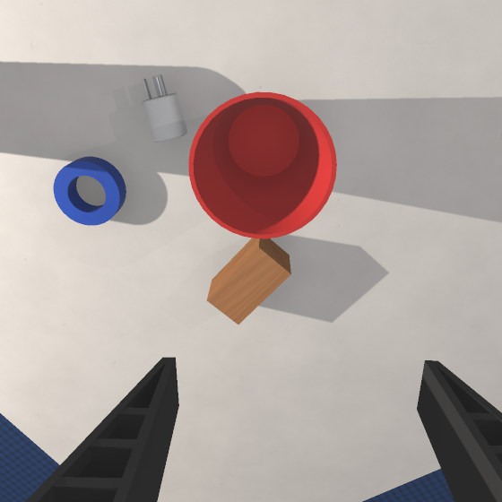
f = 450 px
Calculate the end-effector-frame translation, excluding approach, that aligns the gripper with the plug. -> left by 3.3 inches, then up by 2.0 inches
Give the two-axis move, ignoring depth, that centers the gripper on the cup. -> left by 0.4 inches, then up by 0.2 inches
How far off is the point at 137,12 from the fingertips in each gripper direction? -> left by 4.1 inches, then up by 4.7 inches, then forward by 11.0 inches
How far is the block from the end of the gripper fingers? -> 10.2 inches
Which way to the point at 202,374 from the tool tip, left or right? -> left
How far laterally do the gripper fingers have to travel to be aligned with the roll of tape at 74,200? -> left by 6.7 inches
